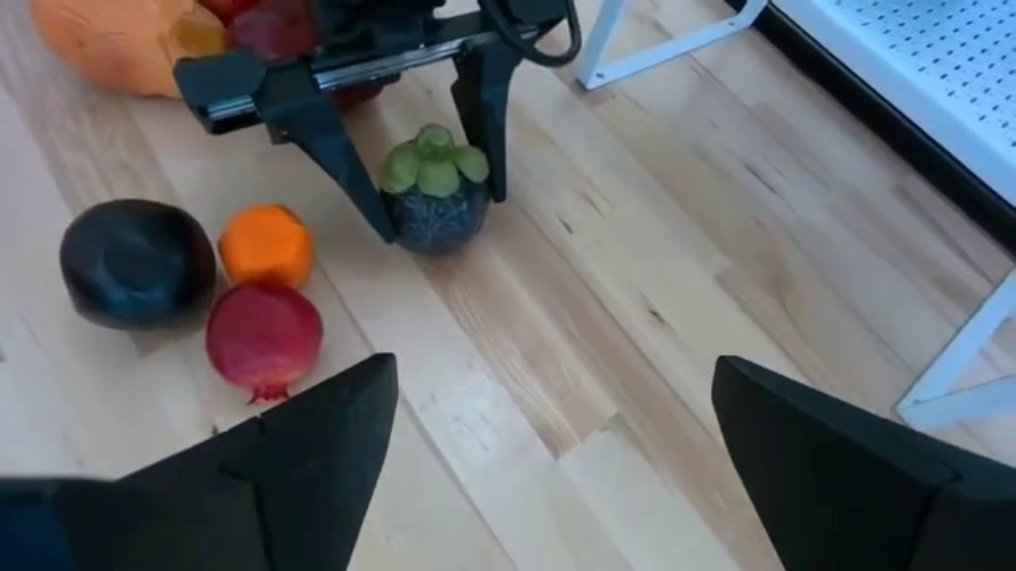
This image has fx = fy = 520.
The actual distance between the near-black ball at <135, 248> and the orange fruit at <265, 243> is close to 1.9 inches.
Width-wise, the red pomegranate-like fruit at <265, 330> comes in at 1.8 inches.
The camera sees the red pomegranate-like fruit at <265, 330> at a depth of 8.2 inches.
